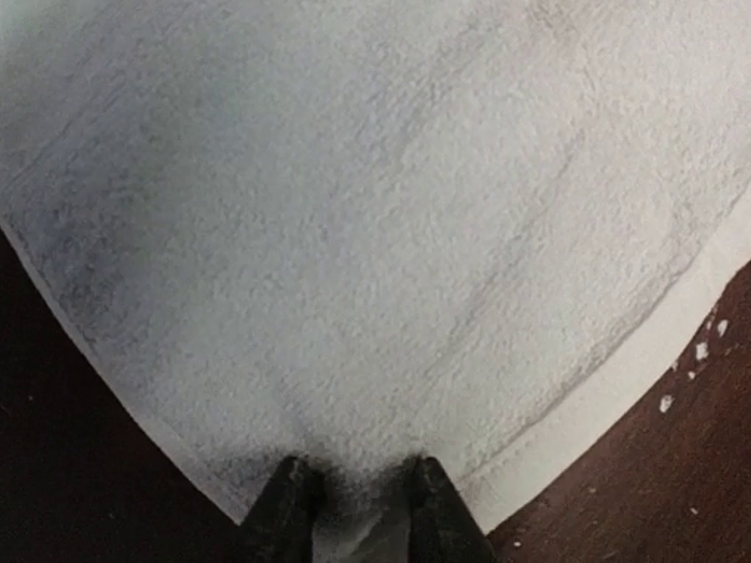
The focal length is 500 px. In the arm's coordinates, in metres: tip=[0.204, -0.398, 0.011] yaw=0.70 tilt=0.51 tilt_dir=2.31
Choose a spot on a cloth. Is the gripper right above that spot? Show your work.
Cloth: at (379, 158)
Where the gripper would land: (360, 481)
Gap right in the image: about 0.004 m
Gap up in the image: about 0.066 m
Image right, in the arm's axes = (cos(yaw), sin(yaw)) = (cos(0.70), sin(0.70)) = (0.765, 0.644)
Image up, in the arm's axes = (-sin(yaw), cos(yaw)) = (-0.644, 0.765)
Move = gap right * image right + gap up * image up = 0.004 * (0.765, 0.644) + 0.066 * (-0.644, 0.765) = (-0.039, 0.053) m
Target = tip + move = (0.204, -0.398) + (-0.039, 0.053) = (0.165, -0.345) m
Distance to move = sqrt((-0.039)^2 + 0.053^2) = 0.066 m
Lined up (within 0.02 m)? 0.066 >= 0.02, so no
